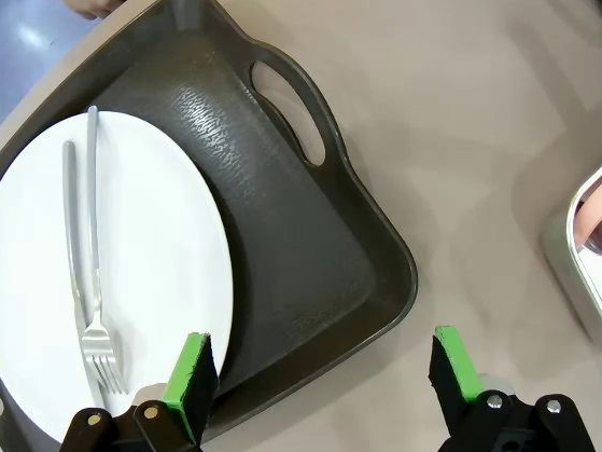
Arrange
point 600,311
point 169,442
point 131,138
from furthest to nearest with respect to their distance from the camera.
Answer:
point 131,138 > point 600,311 > point 169,442

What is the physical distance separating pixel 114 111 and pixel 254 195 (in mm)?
141

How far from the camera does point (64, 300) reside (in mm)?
262

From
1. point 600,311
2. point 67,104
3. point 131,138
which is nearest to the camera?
point 600,311

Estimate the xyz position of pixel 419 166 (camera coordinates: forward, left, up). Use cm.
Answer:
(24.0, -7.5, 3.8)

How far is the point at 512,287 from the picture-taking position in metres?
0.221

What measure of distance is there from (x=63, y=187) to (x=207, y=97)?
13.2 centimetres

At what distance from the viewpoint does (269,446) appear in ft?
0.767

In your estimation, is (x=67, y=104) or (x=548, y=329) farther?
(x=67, y=104)

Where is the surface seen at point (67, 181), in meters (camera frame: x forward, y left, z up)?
(0.263, 0.180, 0.034)

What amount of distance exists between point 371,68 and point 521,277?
0.172 meters

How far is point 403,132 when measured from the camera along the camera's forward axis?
0.801ft

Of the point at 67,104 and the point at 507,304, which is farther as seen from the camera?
the point at 67,104

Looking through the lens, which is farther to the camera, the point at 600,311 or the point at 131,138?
the point at 131,138

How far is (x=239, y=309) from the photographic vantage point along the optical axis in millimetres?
246

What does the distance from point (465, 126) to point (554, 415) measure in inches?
7.93

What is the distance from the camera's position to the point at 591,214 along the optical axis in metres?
0.168

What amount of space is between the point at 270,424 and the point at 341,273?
111 millimetres

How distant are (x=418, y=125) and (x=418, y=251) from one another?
8.2cm

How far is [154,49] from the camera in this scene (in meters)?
0.279

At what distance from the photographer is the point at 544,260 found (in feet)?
0.721

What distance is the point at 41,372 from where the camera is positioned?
25.4cm

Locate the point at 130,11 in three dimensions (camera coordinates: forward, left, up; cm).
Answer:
(29.7, 15.7, 19.5)
